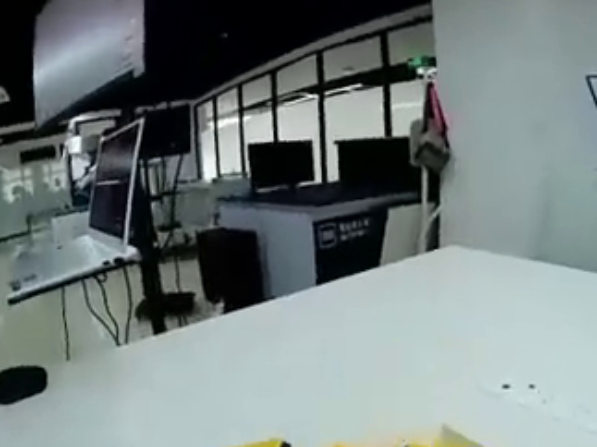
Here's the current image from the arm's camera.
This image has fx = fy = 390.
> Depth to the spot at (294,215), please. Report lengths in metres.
Approx. 2.336 m
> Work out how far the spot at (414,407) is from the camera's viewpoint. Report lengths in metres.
Approx. 0.388 m
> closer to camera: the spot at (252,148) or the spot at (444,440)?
The spot at (444,440)
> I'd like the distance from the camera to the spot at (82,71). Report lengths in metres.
Approx. 0.648 m
